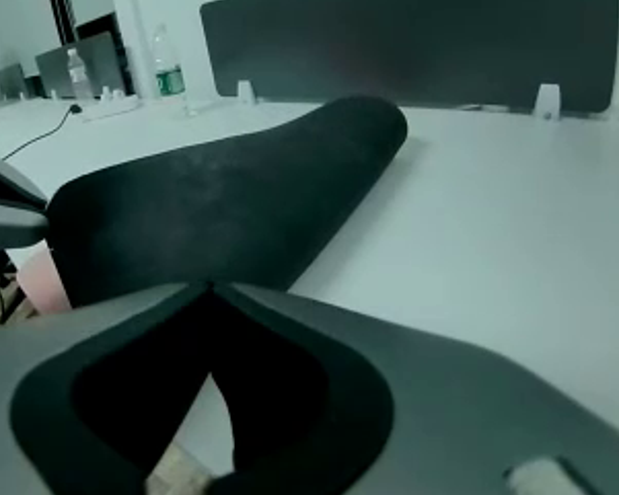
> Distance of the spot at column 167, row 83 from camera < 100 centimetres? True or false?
true
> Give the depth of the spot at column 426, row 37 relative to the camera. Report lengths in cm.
44.7 centimetres
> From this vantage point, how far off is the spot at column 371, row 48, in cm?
49.0 centimetres
